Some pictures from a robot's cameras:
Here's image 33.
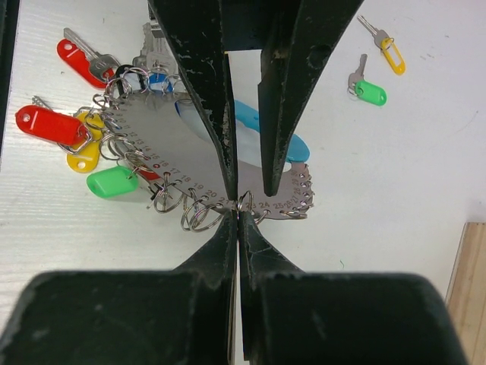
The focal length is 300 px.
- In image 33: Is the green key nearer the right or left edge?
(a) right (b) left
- (b)
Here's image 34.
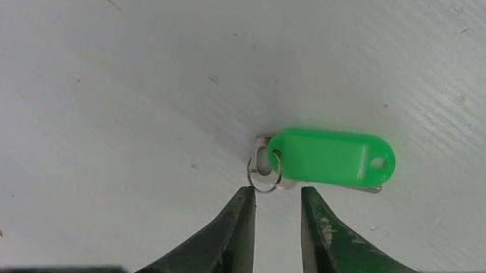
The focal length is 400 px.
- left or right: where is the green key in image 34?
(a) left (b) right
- (b)
